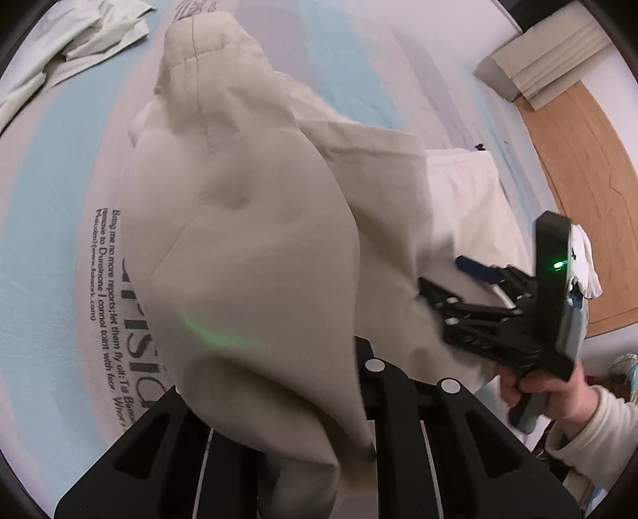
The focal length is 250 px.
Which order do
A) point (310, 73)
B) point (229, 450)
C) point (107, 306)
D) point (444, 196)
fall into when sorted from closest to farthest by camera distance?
1. point (229, 450)
2. point (107, 306)
3. point (444, 196)
4. point (310, 73)

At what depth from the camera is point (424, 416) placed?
0.067 meters

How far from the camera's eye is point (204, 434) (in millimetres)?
61

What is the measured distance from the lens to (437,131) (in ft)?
1.323

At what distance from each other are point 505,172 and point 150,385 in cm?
84.1

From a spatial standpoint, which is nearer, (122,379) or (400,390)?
(400,390)

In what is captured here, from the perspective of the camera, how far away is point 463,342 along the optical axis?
0.153 metres

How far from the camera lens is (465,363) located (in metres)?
0.162

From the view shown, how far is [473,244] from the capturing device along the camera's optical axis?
10.23 inches

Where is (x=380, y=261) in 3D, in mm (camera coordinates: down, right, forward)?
(-1, 53, 199)

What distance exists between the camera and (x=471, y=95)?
57.0 centimetres

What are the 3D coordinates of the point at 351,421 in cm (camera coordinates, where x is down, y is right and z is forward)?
(4.9, 1.1, 6.4)

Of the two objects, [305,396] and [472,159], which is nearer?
[305,396]

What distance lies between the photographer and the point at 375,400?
7.0 centimetres

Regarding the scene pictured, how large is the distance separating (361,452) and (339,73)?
1.573 feet

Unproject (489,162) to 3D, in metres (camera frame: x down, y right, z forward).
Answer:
(-0.166, 0.289, 0.308)

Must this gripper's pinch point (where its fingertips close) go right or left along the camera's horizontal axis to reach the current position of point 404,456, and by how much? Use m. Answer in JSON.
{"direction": "right", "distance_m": 0.022}

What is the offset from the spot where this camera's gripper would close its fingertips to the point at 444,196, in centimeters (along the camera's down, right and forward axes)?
(-11.2, 15.1, 12.2)

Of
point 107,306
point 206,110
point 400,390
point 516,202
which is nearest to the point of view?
point 400,390

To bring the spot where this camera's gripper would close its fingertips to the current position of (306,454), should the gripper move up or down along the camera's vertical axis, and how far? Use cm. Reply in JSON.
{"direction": "down", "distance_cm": 2.1}

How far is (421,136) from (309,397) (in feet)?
1.469

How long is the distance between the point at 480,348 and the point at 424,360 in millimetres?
45

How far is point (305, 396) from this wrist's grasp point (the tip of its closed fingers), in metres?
0.068

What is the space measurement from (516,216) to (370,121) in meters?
0.456

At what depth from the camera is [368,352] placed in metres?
0.092

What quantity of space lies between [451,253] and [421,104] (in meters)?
0.370

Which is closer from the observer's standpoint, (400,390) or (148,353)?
(400,390)
